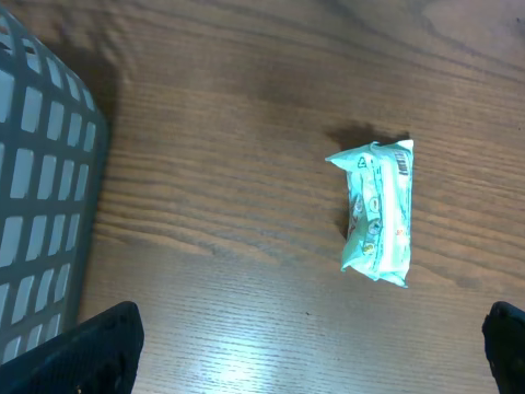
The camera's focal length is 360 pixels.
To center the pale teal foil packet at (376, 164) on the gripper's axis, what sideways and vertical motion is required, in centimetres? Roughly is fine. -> Right 5cm; down 3cm
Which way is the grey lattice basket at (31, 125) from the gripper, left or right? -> Left
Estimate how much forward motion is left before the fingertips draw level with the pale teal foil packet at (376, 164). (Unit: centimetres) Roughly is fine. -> 20cm
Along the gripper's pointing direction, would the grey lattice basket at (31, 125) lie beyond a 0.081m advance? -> Yes
